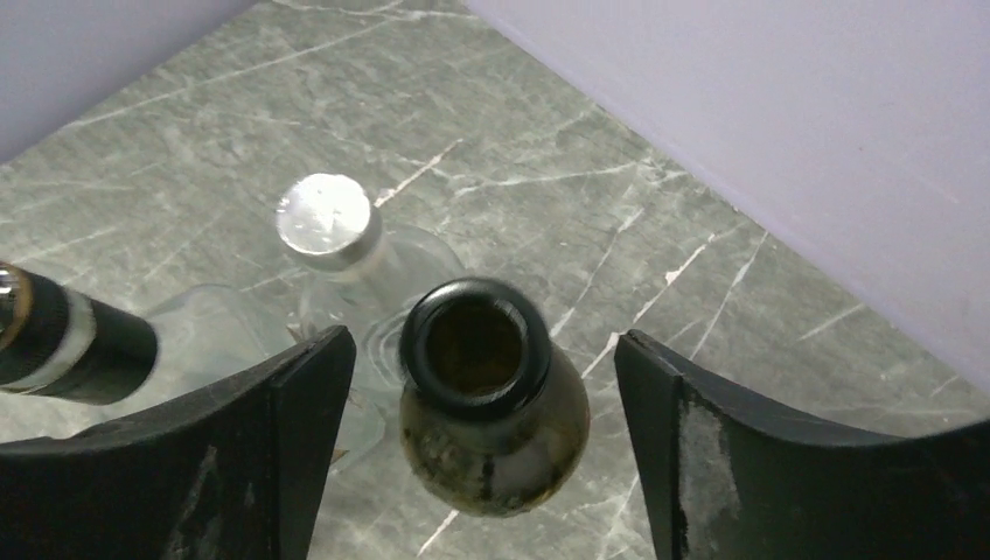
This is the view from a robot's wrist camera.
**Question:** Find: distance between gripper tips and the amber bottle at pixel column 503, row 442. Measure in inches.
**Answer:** 1.2 inches away.

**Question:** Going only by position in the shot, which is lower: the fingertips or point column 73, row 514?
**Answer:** In the shot, point column 73, row 514 appears lower than the fingertips.

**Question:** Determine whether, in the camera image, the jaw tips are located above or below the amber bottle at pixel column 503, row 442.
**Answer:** In the camera image, the jaw tips are above the amber bottle at pixel column 503, row 442.

